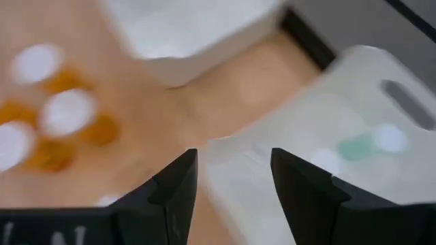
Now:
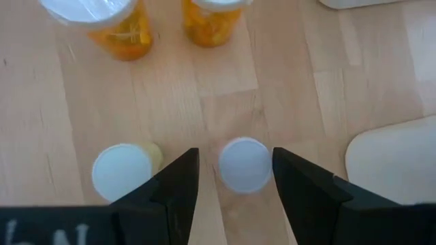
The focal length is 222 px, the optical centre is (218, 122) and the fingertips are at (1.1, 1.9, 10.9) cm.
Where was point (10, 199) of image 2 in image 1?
out of view
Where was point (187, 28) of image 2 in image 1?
[89, 140]
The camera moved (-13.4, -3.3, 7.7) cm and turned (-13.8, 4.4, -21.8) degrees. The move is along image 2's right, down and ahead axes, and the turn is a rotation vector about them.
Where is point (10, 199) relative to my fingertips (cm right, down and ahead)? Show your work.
Same point in image 1: out of view, so can't triangulate
Estimated depth ≈ 14.6 cm
Right of the camera ≈ -13.9 cm
Down from the camera ≈ 5.1 cm
From the fingertips = (right, down, depth) − fingertips = (-13.9, 5.1, 14.6) − (1.1, 1.9, 10.9) = (-15.0, 3.2, 3.7) cm
If I closed now, would that point be between the fingertips? no
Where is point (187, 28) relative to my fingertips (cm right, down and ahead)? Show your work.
Same point in image 1: (89, 140)
Lens distortion: small
Without the rotation = (89, 140) rotated by (13.8, -4.4, 21.8) degrees = (73, 29)
Disparity in x = 73 − 187 = -114 px
Pixels from centre = 73 − 218 = -145 px
Depth = (focal length × move right − pixels from centre × move ahead) ÷ disparity = (222 × (-13.4) − (-145) × 7.7) ÷ (-114) = (-2974.8 − (-1116.5)) ÷ (-114) = -1858.3 ÷ (-114) = 16.3 cm
Right of the camera = (x − centre x) × depth ÷ focal length = (187 − 218) × 16.3 ÷ 222 = -2.3 cm
Down from the camera = (y − centre y) × depth ÷ focal length = (28 − 122) × 16.3 ÷ 222 = -6.9 cm
From the fingertips = (right, down, depth) − fingertips = (-2.3, -6.9, 16.3) − (1.1, 1.9, 10.9) = (-3.4, -8.8, 5.4) cm
If I closed now, would that point be between the fingertips? no
